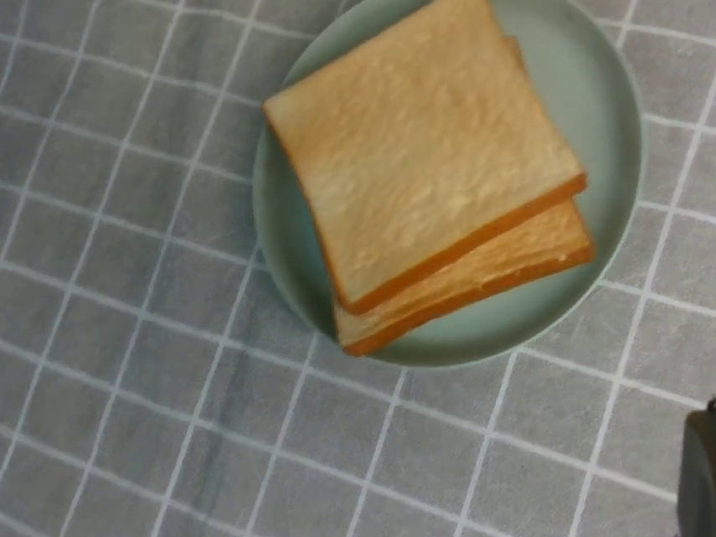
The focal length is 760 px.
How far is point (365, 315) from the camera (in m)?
0.330
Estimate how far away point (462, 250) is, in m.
0.325
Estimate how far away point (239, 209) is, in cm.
39.6
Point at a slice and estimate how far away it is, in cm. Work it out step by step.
Pixel: (432, 158)
Endpoints: (309, 205), (529, 81)
Apparent size = sqrt((529 - 309)^2 + (205 - 81)^2) = 253 px
Physical size: about 11.1 cm
Depth = focal length * physical size / apparent size = 760 * 11.1 / 253 = 33.3 cm
